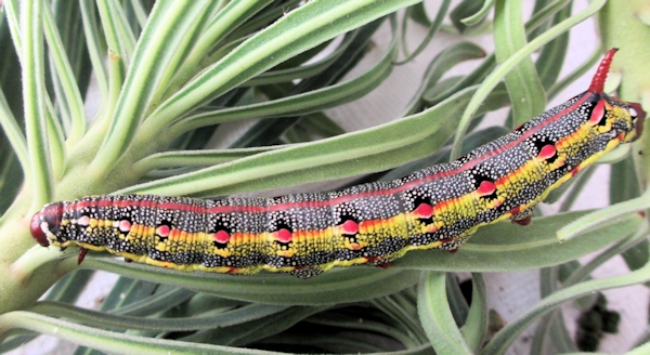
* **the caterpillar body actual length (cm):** 7
